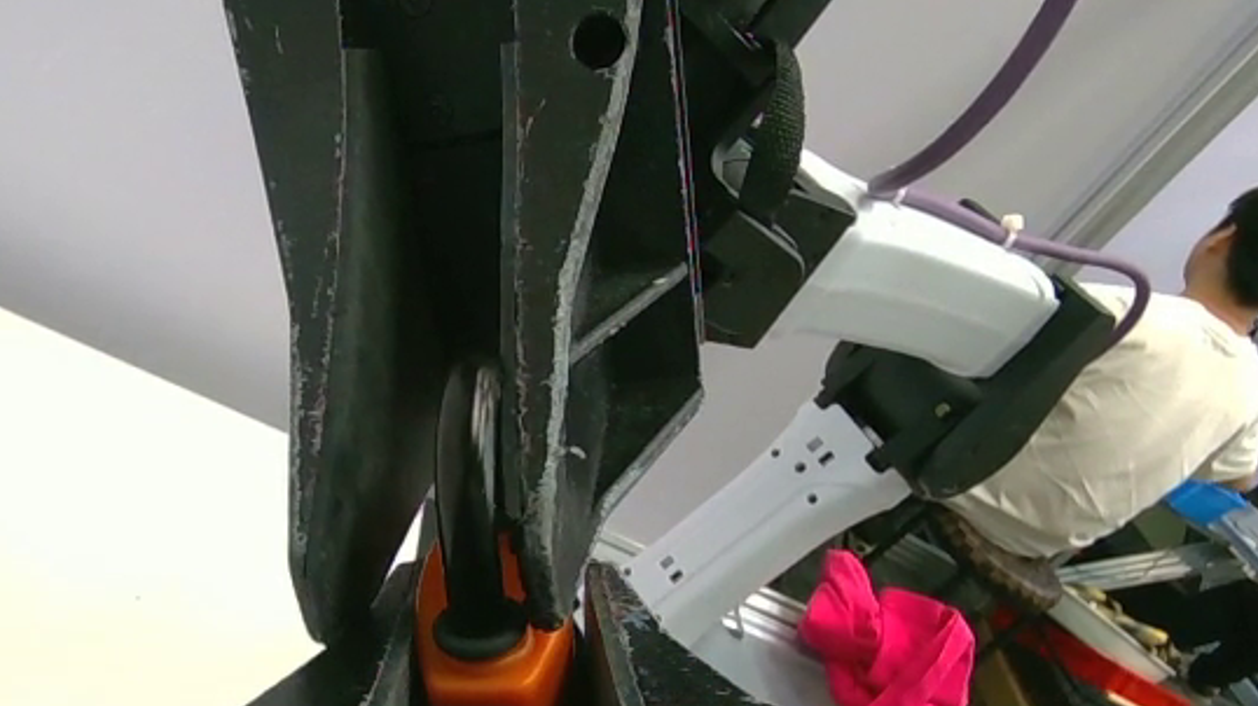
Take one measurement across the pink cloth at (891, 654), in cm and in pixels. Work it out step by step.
Actual span ≈ 15.4 cm
Endpoints: (805, 641), (971, 666)
Span in the image = √((971 - 805)² + (666 - 641)²) = 168 px
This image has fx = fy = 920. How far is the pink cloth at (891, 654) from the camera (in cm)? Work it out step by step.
Distance from the camera = focal length × actual span / span in the image = 920 × 15.4 / 168 = 84.3 cm
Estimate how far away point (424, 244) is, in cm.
15.0
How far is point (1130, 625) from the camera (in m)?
2.31
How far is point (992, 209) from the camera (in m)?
0.70
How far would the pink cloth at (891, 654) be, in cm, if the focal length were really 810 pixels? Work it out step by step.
Distance from the camera = focal length × actual span / span in the image = 810 × 15.4 / 168 = 74.2 cm
